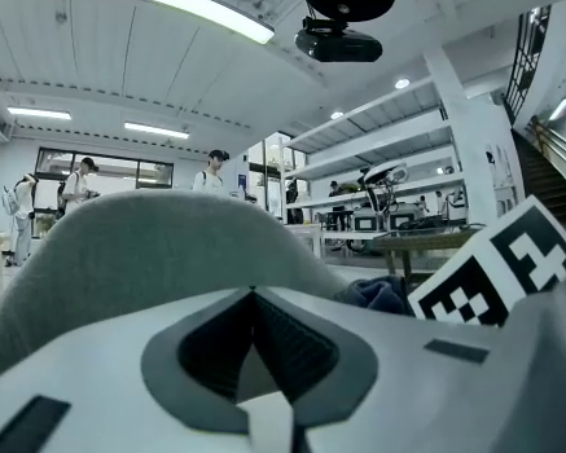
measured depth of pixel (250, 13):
1.3 m
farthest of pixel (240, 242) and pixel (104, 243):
Pixel (240, 242)
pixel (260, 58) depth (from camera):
1.9 m
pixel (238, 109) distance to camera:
3.1 m
